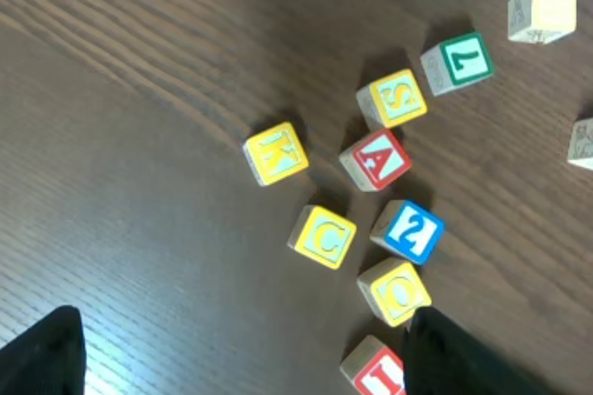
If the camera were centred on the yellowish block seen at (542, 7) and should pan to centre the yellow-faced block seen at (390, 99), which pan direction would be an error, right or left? right
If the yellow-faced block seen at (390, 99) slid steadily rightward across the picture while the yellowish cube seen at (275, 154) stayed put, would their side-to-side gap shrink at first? no
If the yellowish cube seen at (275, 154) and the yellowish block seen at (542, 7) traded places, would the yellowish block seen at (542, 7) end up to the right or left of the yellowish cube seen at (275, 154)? left
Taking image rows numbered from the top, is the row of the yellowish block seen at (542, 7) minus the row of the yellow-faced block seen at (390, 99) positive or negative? negative
